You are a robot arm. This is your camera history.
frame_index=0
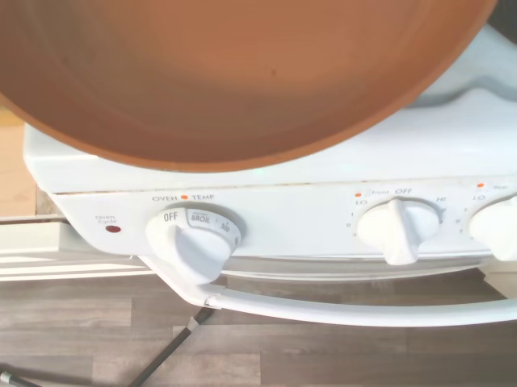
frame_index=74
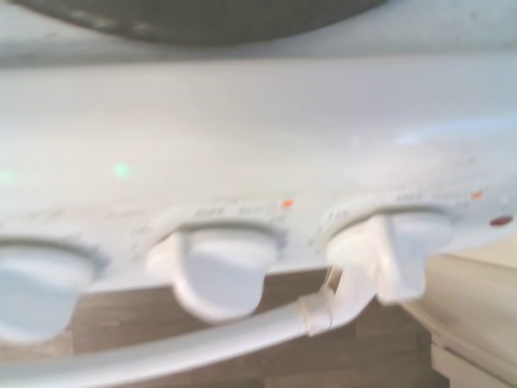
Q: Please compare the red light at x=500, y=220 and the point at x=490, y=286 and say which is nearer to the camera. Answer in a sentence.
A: Out of the red light at x=500, y=220 and the point at x=490, y=286, closest to the camera is the red light at x=500, y=220.
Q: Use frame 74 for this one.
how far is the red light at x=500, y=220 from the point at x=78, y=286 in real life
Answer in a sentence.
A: As the crow flies, the point at x=78, y=286 to the red light at x=500, y=220 is 17.0 cm.
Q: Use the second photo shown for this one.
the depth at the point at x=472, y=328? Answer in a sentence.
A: The z-distance from the camera to the point at x=472, y=328 is 73.9 cm.
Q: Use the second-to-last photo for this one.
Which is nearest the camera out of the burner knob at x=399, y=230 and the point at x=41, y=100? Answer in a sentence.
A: Comparing the burner knob at x=399, y=230 with the point at x=41, y=100, the nearer to the camera is the point at x=41, y=100.
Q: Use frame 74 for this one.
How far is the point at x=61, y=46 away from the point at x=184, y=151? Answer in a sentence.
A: The estimated distance from the point at x=184, y=151 to the point at x=61, y=46 is 4.5 cm.
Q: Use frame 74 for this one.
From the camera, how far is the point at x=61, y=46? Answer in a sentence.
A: The point at x=61, y=46 lies at roughly 13.5 cm from the camera.
